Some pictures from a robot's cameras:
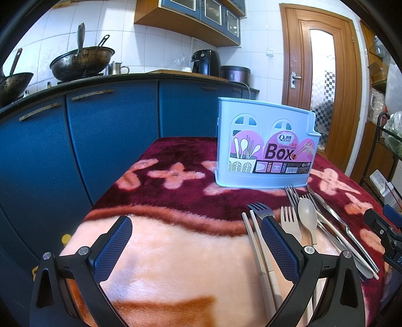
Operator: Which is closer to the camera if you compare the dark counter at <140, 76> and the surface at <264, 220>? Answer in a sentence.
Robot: The nearer to the camera, of the dark counter at <140, 76> and the surface at <264, 220>, is the surface at <264, 220>.
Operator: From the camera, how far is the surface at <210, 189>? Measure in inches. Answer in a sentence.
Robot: Seen from the camera, the surface at <210, 189> lies at a depth of 9.6 in.
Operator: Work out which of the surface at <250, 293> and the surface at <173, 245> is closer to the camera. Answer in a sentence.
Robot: Of the surface at <250, 293> and the surface at <173, 245>, nearest the camera position is the surface at <250, 293>.
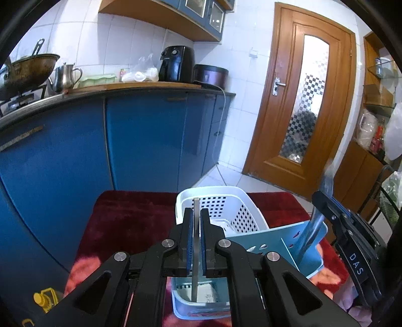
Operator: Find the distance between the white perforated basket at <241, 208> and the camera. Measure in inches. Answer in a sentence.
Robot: From the viewpoint of this photo, the white perforated basket at <241, 208> is 10.8 in away.
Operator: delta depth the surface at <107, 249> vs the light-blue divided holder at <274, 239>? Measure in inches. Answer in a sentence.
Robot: The difference in camera distance, the surface at <107, 249> minus the light-blue divided holder at <274, 239>, is 2.6 in.
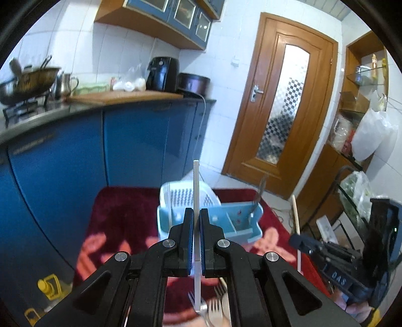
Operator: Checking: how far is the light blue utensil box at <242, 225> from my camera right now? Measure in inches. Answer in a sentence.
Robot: The light blue utensil box at <242, 225> has a depth from the camera of 12.2 in.
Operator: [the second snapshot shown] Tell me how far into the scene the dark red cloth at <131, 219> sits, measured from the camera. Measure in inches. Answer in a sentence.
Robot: The picture puts the dark red cloth at <131, 219> at a depth of 11.5 in.
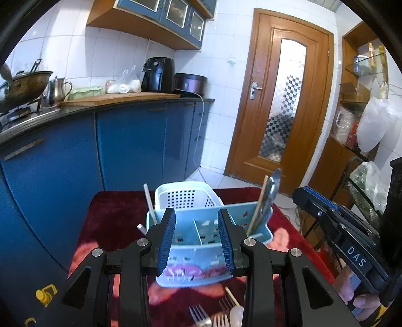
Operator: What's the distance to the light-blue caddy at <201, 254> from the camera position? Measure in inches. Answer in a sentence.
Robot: By my estimate, the light-blue caddy at <201, 254> is 6.7 in from the camera.
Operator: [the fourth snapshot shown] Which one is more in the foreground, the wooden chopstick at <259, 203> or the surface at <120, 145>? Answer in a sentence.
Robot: From the camera's viewpoint, the closer of the wooden chopstick at <259, 203> and the surface at <120, 145> is the wooden chopstick at <259, 203>.
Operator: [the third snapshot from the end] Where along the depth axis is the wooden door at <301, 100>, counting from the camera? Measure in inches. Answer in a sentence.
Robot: The wooden door at <301, 100> appears at a camera distance of 41.3 in.
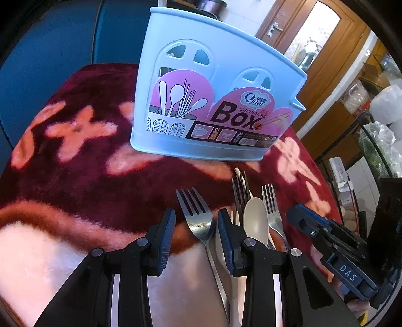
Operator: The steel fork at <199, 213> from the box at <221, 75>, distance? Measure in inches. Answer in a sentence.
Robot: The direct distance between the steel fork at <199, 213> and the box at <221, 75> works out to 4.5 in.
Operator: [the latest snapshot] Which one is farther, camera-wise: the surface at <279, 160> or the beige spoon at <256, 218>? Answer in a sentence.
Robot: Measured from the camera, the farther of the surface at <279, 160> and the beige spoon at <256, 218> is the surface at <279, 160>.
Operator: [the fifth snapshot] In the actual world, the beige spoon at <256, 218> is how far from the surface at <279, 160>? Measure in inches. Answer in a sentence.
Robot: Between the beige spoon at <256, 218> and the surface at <279, 160>, the distance is 5.9 in.
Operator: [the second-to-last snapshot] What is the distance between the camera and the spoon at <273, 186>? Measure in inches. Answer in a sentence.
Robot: By my estimate, the spoon at <273, 186> is 9.0 in from the camera.
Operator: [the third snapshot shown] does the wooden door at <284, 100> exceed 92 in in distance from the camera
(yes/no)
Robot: No
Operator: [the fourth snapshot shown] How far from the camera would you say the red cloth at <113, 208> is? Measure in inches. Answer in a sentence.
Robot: The red cloth at <113, 208> sits 14.1 in from the camera.
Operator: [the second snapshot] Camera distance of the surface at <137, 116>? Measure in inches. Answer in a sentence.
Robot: From the lens, the surface at <137, 116> is about 20.5 in away.
